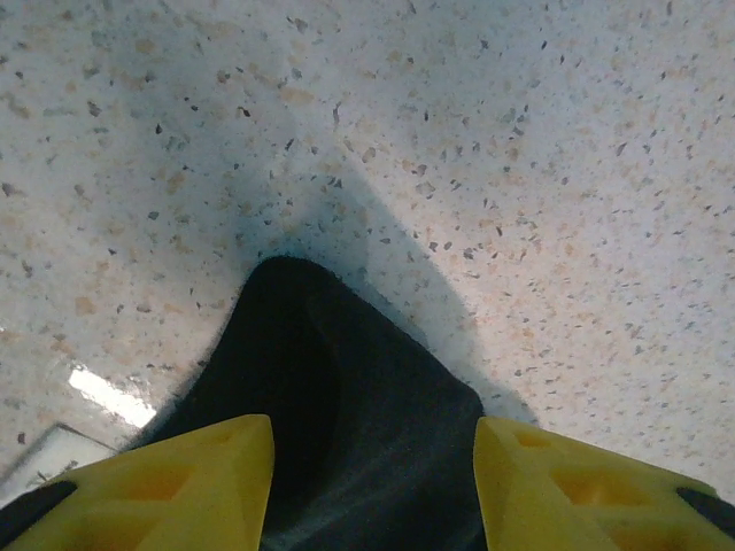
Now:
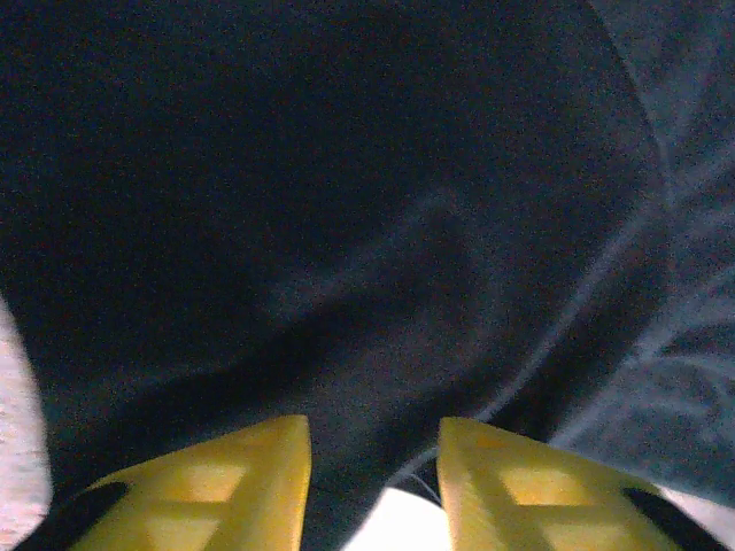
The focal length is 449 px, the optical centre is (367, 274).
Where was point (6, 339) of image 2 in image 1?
out of view
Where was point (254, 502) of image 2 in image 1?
on the gripper
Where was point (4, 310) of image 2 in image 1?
out of view
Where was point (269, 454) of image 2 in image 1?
on the gripper
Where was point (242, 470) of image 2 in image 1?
on the gripper
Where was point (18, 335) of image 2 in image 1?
out of view
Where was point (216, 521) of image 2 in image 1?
on the gripper
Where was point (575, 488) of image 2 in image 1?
on the gripper
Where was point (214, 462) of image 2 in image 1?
on the gripper
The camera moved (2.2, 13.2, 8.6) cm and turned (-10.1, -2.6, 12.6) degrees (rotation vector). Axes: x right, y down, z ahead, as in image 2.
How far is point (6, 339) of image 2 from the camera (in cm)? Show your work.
Match in image 1: out of view, so can't triangulate
Depth ≈ 9.7 cm
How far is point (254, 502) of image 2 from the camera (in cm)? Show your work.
Match in image 1: it moves with the camera, so can't triangulate
Depth ≈ 6.0 cm
